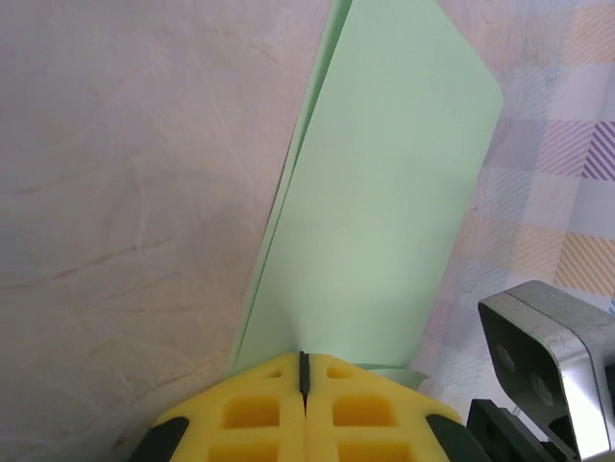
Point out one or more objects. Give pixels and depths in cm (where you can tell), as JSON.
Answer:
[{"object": "plaid wall", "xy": [567, 192]}, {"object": "grey metal block", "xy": [548, 337], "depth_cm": 10.5}]

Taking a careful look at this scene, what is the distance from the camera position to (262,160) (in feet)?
0.236

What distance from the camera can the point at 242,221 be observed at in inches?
2.82

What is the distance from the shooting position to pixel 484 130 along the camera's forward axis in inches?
6.43

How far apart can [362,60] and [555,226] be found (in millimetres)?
464

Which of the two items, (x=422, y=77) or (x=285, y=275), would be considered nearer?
(x=285, y=275)

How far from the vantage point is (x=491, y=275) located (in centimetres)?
24.0

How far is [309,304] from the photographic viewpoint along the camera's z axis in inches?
3.69

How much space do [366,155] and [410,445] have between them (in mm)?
67

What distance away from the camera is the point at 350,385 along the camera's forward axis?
2.86 inches

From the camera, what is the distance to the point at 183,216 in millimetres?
61

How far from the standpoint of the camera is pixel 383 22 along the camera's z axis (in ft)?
0.300

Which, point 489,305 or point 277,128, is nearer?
point 277,128

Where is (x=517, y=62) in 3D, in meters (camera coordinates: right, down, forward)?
(0.104, -0.082, 0.180)

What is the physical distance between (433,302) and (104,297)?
0.144 meters

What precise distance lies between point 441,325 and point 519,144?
0.121 meters

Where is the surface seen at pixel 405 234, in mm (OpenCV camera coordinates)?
(35, 1, 127)

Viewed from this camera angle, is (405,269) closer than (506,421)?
Yes
